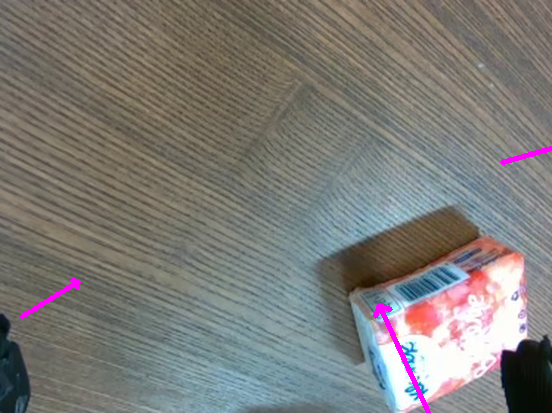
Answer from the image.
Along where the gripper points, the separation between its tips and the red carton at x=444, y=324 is 82 mm.
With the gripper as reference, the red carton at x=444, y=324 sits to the right.
